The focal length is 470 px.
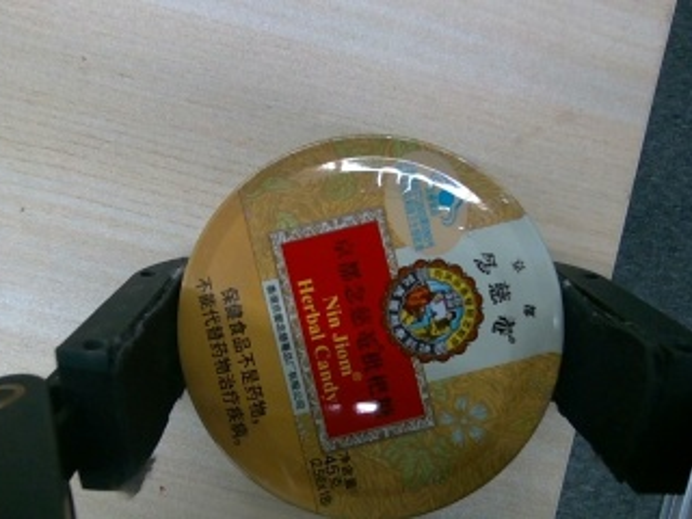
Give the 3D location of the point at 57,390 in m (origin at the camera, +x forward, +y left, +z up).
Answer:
(0.061, 0.039, -0.018)

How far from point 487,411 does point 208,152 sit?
0.08 metres

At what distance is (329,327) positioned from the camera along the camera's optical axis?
2.87 inches

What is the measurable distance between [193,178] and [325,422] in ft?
0.21

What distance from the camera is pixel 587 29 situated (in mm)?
115

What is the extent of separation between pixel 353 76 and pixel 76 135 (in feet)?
0.21

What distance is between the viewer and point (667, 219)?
0.76 meters

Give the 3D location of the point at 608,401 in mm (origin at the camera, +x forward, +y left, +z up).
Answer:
(72, -39, -21)

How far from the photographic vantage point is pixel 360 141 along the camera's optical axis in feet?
0.25

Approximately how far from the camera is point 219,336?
73mm

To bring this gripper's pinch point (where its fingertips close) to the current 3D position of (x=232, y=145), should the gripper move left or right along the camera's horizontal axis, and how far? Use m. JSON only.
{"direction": "left", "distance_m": 0.029}

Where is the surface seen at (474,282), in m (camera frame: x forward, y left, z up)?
(0.074, -0.020, -0.004)

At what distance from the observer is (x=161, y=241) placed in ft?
0.35

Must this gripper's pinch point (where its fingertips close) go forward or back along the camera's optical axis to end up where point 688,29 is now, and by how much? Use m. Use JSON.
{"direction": "forward", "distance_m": 0.650}

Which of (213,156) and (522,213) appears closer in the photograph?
(522,213)

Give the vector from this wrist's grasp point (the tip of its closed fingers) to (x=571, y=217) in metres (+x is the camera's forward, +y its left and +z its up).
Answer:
(0.002, -0.051, 0.016)

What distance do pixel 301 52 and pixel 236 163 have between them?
0.098 ft

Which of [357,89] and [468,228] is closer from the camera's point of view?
[468,228]

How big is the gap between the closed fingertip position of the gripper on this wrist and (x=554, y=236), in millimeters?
48

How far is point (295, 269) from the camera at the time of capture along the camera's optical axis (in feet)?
0.24

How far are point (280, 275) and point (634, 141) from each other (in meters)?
0.10

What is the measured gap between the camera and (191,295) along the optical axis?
0.242 ft

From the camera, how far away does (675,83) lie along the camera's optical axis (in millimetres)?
761
